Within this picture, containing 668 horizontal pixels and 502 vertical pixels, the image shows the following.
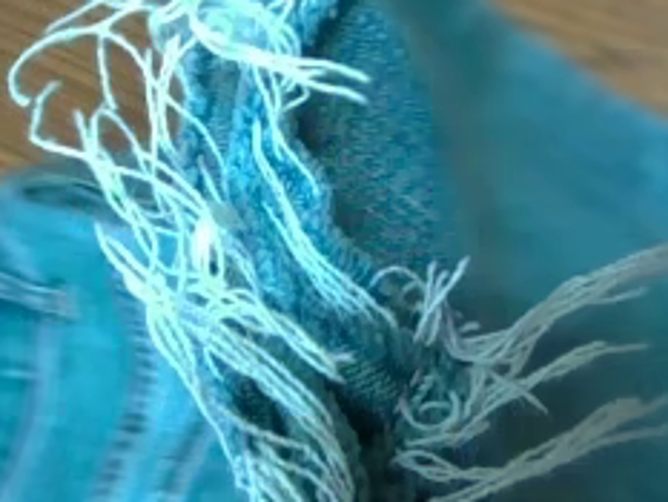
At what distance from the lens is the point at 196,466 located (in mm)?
301

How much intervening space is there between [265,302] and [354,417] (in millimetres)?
15

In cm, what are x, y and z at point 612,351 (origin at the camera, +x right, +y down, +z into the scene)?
(8.2, 2.9, 27.7)

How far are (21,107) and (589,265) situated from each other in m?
0.261

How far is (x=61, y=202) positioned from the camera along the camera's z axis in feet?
1.027

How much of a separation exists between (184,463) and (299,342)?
0.223m

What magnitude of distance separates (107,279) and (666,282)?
6.95 inches

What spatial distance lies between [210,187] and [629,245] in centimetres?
20.8

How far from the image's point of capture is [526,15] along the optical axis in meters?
0.318

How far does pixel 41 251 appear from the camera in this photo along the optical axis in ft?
1.043

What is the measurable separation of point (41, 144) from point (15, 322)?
4.04 inches

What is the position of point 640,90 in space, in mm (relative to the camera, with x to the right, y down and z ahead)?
(99, -52, 296)

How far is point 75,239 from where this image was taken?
31.1 cm

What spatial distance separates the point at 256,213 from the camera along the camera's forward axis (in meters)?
0.097

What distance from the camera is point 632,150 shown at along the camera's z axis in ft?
0.956

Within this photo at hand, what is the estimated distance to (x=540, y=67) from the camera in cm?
31.2

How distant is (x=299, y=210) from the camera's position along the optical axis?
3.79 inches

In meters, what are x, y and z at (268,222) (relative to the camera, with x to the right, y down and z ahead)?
(-0.007, -0.003, 0.097)
